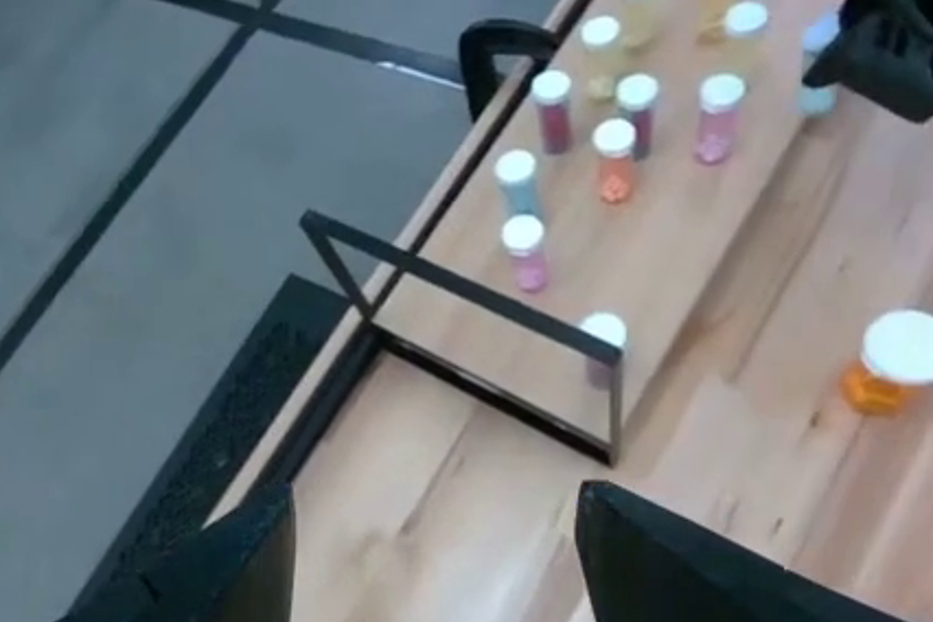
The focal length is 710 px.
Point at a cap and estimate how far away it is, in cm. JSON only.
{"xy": [638, 88], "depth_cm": 47.6}
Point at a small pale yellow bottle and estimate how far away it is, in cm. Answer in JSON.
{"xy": [599, 33], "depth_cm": 50.3}
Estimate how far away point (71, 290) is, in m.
1.888
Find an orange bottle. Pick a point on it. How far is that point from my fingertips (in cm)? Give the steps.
Where the fingertips would meet: pixel (436, 517), depth ≈ 11.0 cm
Orange bottle: pixel (905, 362), depth ≈ 40.1 cm
Ahead = object depth − fingertip depth = 40.1 − 11.0 = 29.1 cm
Right of the fingertips ≈ 29.6 cm
Down from the fingertips ≈ -3.7 cm
Distance = √(ahead² + right² + down²) = √(29.1² + 29.6² + (-3.7)²) = 41.7 cm
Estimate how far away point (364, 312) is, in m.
0.530
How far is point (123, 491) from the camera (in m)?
1.601
